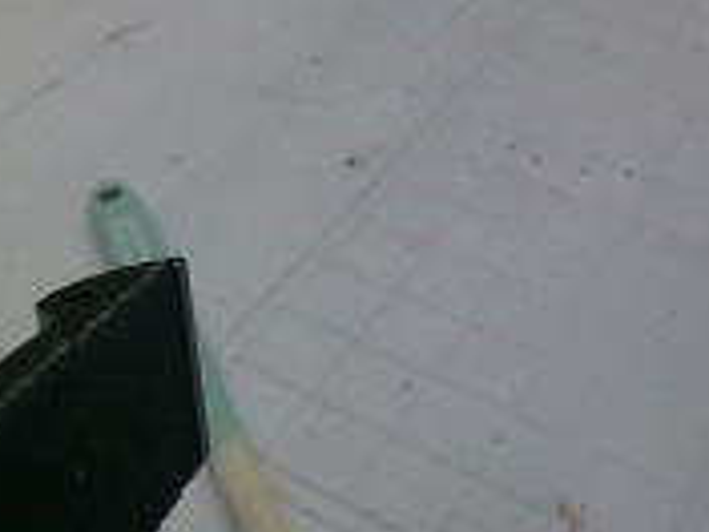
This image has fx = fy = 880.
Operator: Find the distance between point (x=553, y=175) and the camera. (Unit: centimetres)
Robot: around 27.3 centimetres
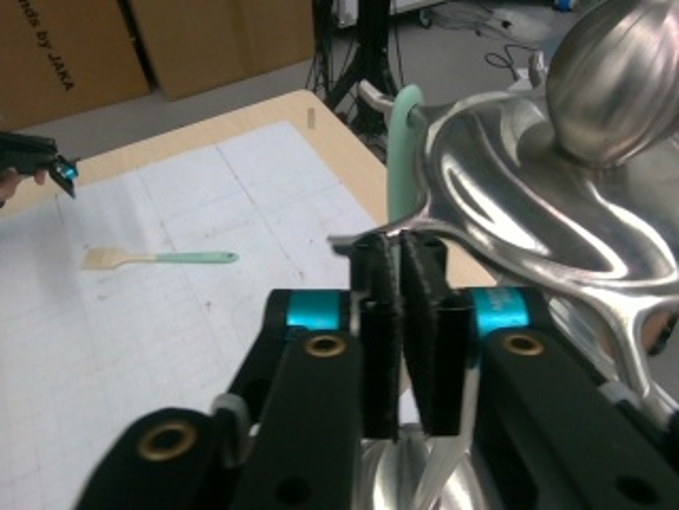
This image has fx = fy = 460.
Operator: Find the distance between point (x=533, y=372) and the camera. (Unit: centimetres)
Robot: around 6.3 centimetres
